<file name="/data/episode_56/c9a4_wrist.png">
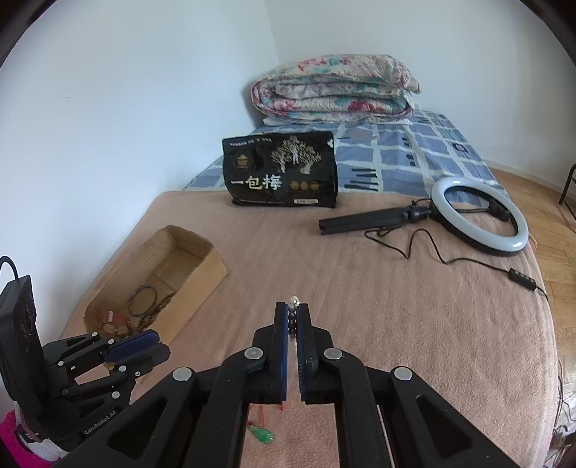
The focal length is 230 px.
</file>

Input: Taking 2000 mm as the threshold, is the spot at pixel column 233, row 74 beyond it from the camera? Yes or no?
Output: No.
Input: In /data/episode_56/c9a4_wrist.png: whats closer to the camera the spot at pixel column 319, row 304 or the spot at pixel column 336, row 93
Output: The spot at pixel column 319, row 304.
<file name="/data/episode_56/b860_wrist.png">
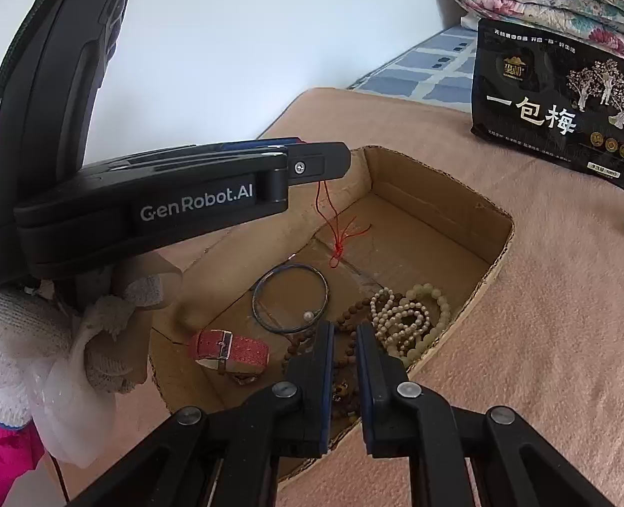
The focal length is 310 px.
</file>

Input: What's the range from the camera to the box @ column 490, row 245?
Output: Around 214 mm.
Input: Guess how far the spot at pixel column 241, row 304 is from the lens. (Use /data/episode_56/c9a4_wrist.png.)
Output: Around 322 mm.
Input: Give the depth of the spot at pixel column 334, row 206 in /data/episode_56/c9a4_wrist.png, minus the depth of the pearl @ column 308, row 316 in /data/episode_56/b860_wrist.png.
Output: 201 mm.
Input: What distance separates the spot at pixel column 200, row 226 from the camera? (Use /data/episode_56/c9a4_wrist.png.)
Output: Around 486 mm.
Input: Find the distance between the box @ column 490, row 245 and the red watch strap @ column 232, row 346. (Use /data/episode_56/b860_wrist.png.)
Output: Around 206 mm.
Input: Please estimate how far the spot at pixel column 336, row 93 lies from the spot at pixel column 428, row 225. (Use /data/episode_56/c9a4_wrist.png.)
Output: Around 761 mm.
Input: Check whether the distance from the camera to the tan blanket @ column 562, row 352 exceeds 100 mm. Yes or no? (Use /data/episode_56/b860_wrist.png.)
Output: Yes.
